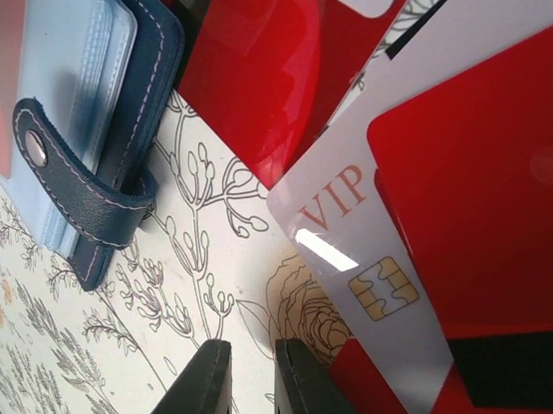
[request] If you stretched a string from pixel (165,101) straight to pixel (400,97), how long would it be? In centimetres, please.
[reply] Approximately 5.8 cm.
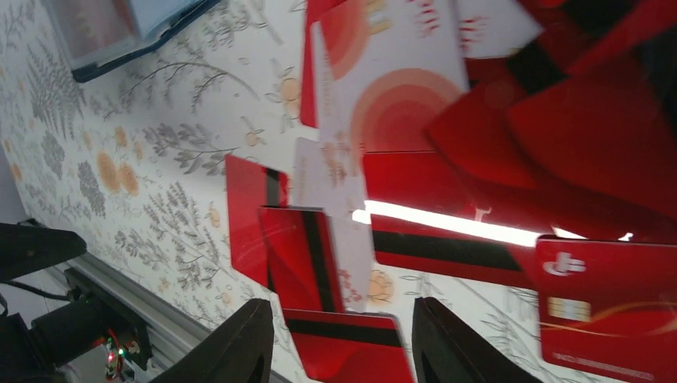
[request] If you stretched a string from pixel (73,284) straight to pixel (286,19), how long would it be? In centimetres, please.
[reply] Approximately 50.0 cm.
